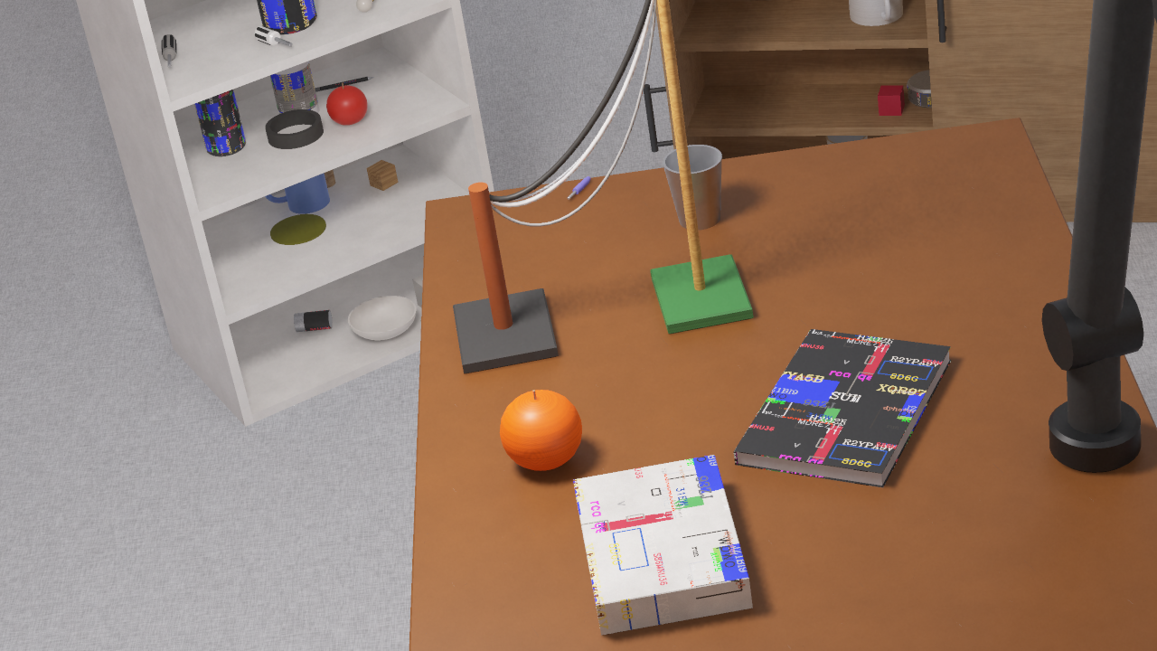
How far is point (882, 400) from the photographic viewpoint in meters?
2.288

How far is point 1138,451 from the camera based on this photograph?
2.180m

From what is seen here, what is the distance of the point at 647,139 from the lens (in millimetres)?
4444

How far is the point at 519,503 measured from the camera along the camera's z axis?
88.89 inches

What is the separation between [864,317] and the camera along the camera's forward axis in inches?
96.49

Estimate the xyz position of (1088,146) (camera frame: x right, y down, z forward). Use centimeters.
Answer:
(43.6, -15.2, 196.7)

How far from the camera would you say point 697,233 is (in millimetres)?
2478

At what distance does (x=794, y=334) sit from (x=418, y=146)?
171.1cm

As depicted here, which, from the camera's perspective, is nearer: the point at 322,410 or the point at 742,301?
the point at 742,301

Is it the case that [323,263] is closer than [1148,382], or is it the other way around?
[1148,382]

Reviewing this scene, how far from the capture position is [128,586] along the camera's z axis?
347.2 centimetres

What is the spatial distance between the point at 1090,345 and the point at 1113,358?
0.129ft

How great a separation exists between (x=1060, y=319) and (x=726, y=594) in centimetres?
39.7

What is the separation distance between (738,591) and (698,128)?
2.085 meters

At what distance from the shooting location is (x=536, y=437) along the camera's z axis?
225.1 cm

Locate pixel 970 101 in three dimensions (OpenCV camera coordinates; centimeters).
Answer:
(66.2, -37.8, 389.0)

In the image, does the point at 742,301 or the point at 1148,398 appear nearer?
the point at 742,301
